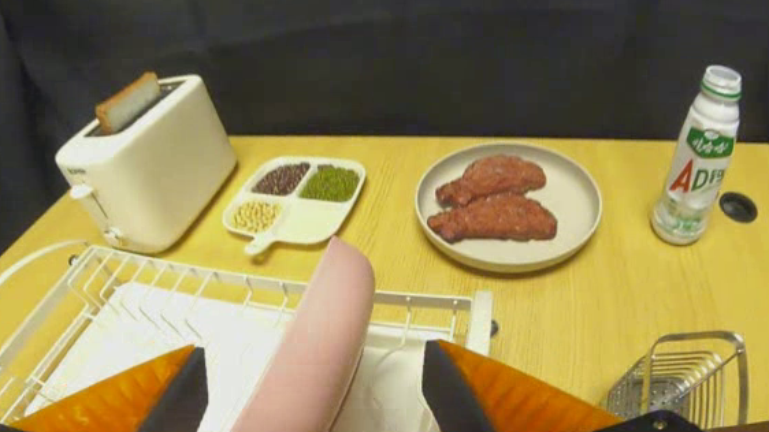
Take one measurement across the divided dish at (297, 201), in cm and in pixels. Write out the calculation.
Actual size ≈ 18.0 cm
Edge pixels: (221, 215), (362, 190)
Apparent size = √((362 − 221)² + (215 − 190)²) = 143 px
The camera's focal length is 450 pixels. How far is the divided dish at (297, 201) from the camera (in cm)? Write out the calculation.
Distance = focal length × actual size ÷ apparent size = 450 × 18.0 ÷ 143 = 56.6 cm
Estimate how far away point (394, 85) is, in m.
0.637
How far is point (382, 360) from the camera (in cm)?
32.6
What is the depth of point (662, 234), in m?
0.348
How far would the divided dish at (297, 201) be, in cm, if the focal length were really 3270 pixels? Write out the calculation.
Distance = focal length × actual size ÷ apparent size = 3270 × 18.0 ÷ 143 = 411.6 cm
